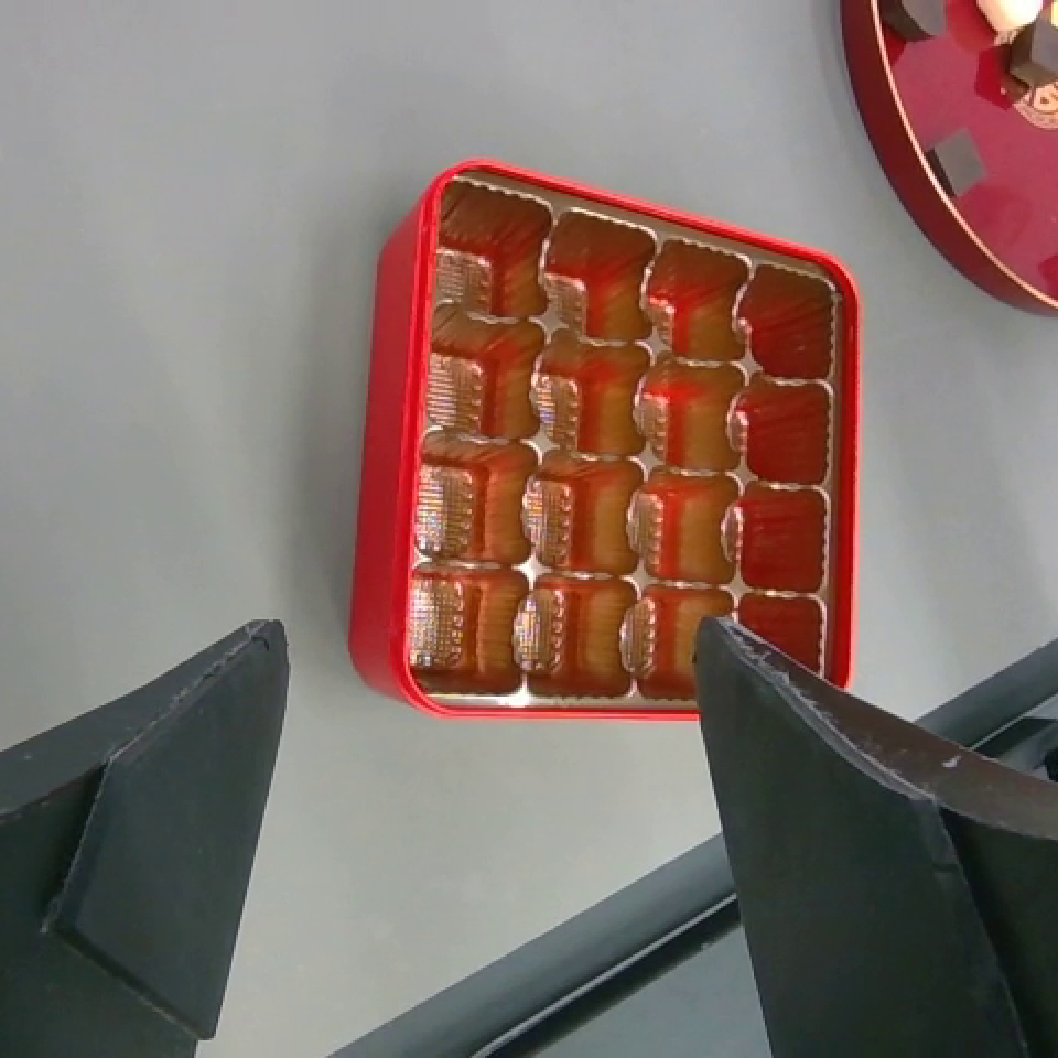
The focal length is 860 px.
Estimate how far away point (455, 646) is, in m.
0.326
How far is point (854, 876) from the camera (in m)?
0.082
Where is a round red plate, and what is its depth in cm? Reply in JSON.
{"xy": [1048, 197], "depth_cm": 47.7}
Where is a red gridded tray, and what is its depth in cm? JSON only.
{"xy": [611, 435], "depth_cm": 32.9}
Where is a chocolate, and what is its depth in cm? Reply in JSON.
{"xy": [953, 159], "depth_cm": 42.3}
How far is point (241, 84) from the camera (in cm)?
30.9
